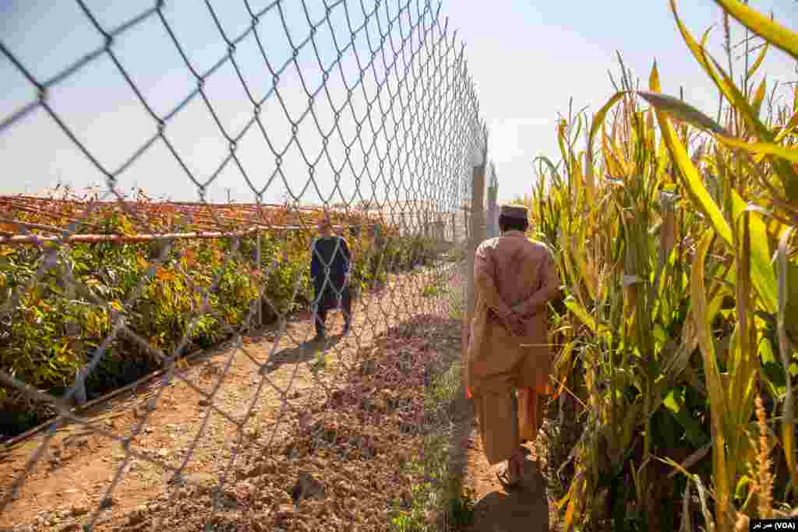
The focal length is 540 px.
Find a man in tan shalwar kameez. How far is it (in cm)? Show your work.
Position in the image: (510, 339)
Opposite edges: (506, 483), (516, 205)
Size in the image = sqrt((516 - 506)**2 + (483 - 205)**2) = 278 px
Physical size ~ 174.4 cm
Depth = focal length * physical size / size in the image = 540 * 174.4 / 278 = 338.8 cm
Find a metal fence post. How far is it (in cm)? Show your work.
Position in the image: (474, 234)
Opposite edges: (464, 356), (485, 131)
Size in the image = sqrt((485 - 464)**2 + (356 - 131)**2) = 226 px
Physical size ~ 179.0 cm
Depth = focal length * physical size / size in the image = 540 * 179.0 / 226 = 427.7 cm
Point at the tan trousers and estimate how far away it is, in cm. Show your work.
Position in the image: (507, 421)
Opposite edges: (485, 455), (529, 388)
Size in the image = sqrt((529 - 485)**2 + (455 - 388)**2) = 80 px
Physical size ~ 50.0 cm
Depth = focal length * physical size / size in the image = 540 * 50.0 / 80 = 337.5 cm
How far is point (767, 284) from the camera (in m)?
1.434
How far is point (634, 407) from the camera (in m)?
2.054
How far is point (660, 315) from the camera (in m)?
2.073
